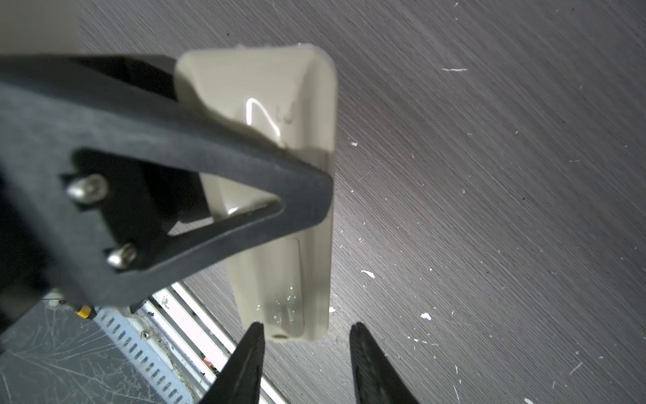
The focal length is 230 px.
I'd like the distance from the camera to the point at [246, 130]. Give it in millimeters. About 63 millimeters from the camera.
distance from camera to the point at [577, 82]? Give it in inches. Around 8.3 inches.
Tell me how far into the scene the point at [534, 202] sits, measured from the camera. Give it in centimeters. I'd estimate 22.5 centimeters.
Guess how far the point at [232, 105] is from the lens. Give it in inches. Its depth is about 2.4 inches.
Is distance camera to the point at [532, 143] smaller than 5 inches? No.
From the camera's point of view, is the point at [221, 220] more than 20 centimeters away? No.
